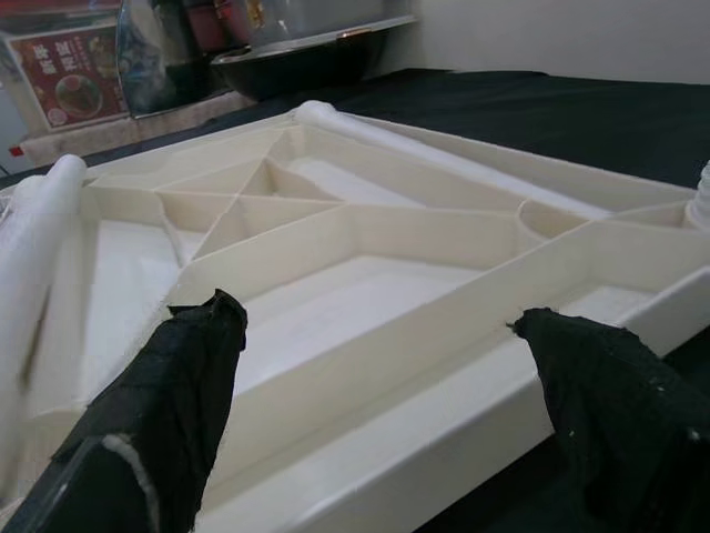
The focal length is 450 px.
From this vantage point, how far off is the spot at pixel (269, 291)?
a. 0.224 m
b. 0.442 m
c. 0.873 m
a
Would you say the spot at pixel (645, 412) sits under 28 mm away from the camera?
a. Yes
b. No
b
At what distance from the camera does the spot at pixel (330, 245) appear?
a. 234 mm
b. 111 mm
a
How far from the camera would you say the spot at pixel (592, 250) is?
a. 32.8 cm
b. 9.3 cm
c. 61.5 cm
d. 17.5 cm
d
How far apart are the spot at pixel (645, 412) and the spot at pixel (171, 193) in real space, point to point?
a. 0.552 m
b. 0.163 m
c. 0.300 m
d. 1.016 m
c
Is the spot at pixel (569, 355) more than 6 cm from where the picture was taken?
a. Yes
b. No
a
